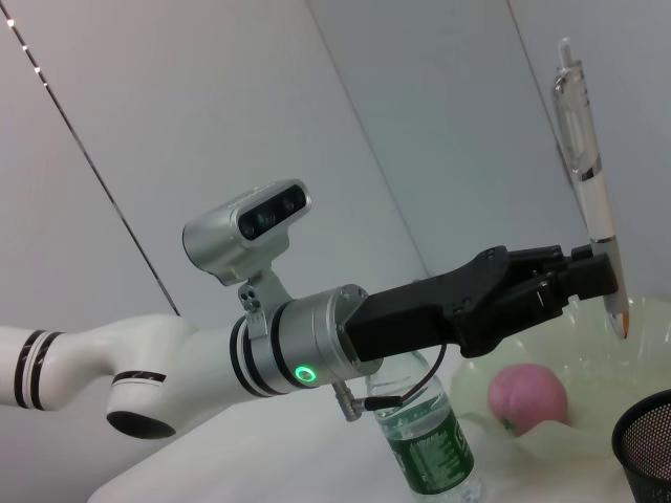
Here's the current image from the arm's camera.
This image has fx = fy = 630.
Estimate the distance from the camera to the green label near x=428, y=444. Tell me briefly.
49.9 cm, roughly.

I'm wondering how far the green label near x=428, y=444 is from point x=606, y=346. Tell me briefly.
Around 23.3 cm.

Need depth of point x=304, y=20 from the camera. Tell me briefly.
95.4 cm from the camera.

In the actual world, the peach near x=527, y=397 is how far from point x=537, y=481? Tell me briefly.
6.7 cm or so.

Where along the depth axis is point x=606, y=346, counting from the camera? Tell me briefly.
62.2 cm or so.

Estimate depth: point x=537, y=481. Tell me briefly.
About 51.9 cm.

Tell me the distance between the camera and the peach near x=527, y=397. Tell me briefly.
Depth: 54.4 cm.

